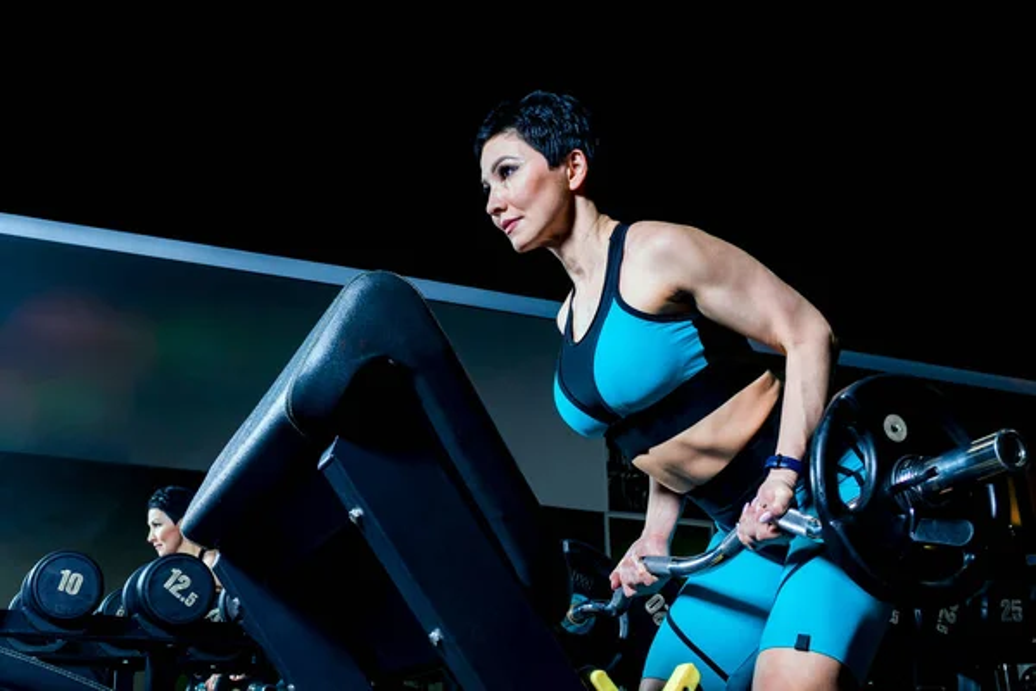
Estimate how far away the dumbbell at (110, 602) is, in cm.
480.1
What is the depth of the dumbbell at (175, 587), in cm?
373.0
